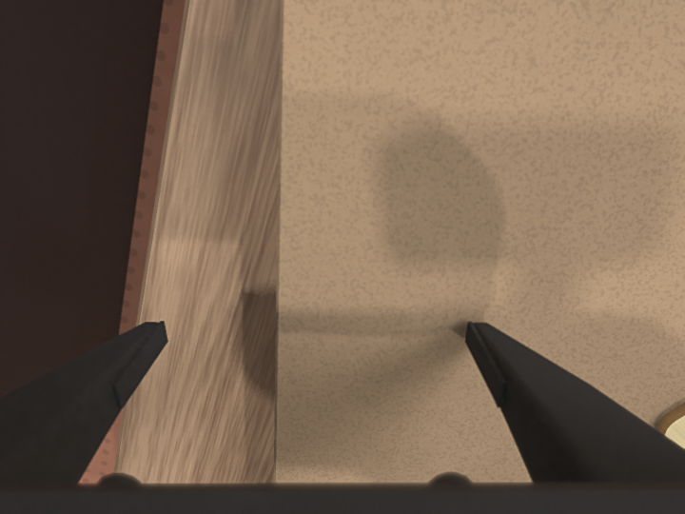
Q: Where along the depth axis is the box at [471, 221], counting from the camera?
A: That's 9.1 centimeters.
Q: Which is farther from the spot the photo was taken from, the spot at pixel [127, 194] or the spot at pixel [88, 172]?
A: That's the spot at pixel [127, 194].
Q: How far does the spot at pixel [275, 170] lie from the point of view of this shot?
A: The camera is 12.2 centimeters from the spot at pixel [275, 170].
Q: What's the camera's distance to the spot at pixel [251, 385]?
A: 15.4 centimeters from the camera.
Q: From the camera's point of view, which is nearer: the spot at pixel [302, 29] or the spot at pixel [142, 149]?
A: Closer: the spot at pixel [302, 29]
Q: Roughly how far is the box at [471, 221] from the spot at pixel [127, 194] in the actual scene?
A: It comes to 95.0 centimeters.
